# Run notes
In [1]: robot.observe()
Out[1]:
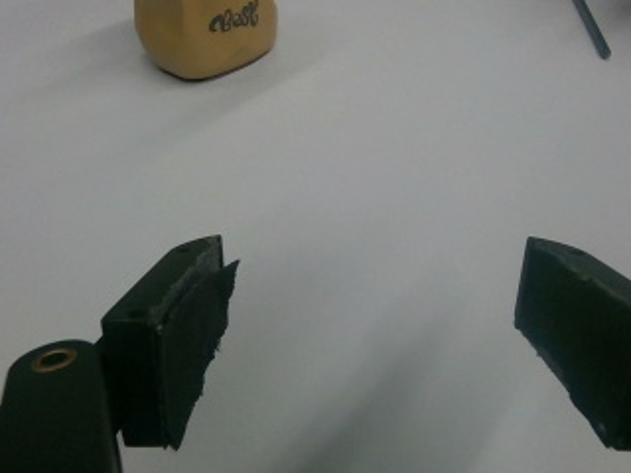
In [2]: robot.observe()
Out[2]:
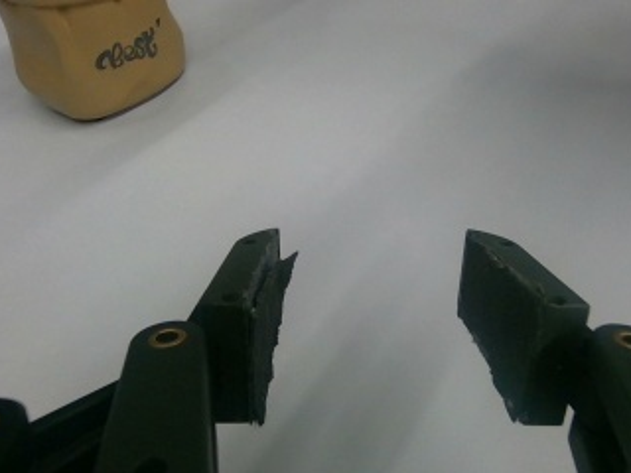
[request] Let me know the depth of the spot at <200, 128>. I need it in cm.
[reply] Approximately 22.9cm.
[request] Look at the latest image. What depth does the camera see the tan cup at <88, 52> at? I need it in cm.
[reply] Approximately 19.9cm.
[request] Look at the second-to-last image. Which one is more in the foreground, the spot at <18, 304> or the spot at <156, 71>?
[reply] The spot at <18, 304>.
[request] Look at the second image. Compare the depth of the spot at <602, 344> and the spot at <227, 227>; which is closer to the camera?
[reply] The spot at <602, 344>.
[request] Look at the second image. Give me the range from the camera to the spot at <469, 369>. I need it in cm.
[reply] Approximately 16.1cm.
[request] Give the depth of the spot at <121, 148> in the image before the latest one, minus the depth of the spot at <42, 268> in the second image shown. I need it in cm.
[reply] 4.1cm.
